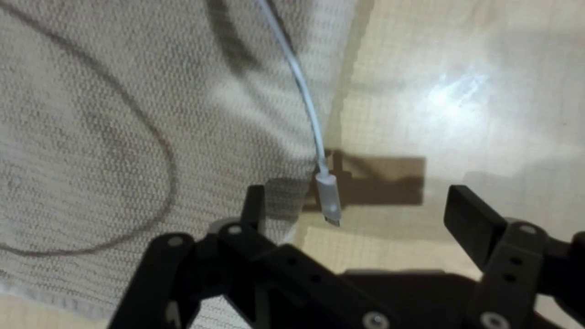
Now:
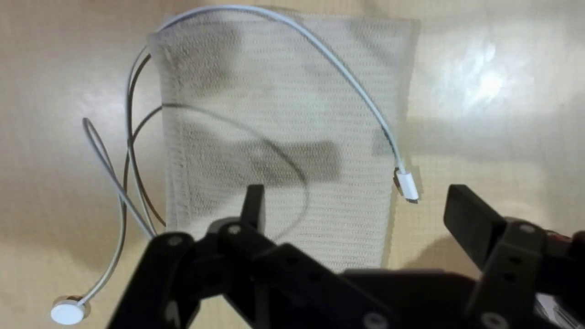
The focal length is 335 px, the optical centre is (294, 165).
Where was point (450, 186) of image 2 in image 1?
on the gripper
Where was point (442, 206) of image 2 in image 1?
[372, 236]
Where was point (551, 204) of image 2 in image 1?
hidden
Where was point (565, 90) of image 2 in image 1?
[573, 101]
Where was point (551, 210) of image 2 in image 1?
hidden
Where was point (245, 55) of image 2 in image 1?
out of view
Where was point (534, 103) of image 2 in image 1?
[528, 111]
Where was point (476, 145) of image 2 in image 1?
[436, 157]
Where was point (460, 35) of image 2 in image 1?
out of view
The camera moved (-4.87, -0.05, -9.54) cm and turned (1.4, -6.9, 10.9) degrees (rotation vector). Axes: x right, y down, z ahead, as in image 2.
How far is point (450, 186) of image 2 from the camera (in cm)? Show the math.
In image 1: it moves with the camera, so can't triangulate
Depth ≈ 15.7 cm
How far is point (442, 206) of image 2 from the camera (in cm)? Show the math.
In image 1: (372, 236)
Lens distortion: small
Without the rotation = (372, 236) rotated by (-1.4, 6.9, -10.9) degrees = (430, 227)
Shift in y = 227 - 206 = 21 px
Pixels from centre = 227 - 165 = 62 px
Depth = (focal length * move down - pixels from centre * move ahead) / shift = (335 * (-0.05) - 62 * (-9.54)) / 21 = (-16.75 - (-591.48)) / 21 = 574.73 / 21 = 27.4 cm
